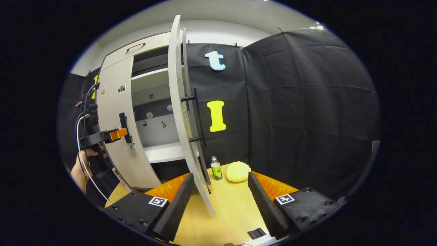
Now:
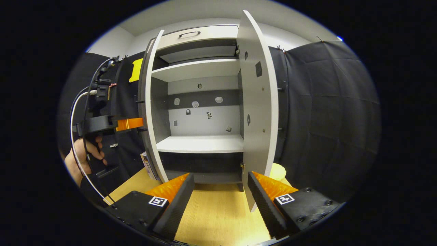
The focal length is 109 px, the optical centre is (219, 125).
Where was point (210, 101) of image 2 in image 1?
[163, 110]
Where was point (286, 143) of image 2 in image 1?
[251, 139]
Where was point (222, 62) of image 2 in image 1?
[163, 72]
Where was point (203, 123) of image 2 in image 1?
[160, 132]
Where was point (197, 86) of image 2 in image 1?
[149, 97]
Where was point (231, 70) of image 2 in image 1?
hidden
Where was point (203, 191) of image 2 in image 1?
hidden
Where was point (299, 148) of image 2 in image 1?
[265, 142]
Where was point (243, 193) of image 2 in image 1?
[212, 195]
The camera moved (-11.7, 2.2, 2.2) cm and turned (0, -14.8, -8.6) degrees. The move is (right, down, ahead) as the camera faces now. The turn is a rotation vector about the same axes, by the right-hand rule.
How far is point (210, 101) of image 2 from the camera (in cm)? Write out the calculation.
Same point in image 1: (163, 110)
Lens distortion: too large to triangulate
Estimated depth ≈ 69.0 cm
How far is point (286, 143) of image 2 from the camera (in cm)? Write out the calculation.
Same point in image 1: (251, 139)
Lens distortion: too large to triangulate
Estimated depth ≈ 94.9 cm
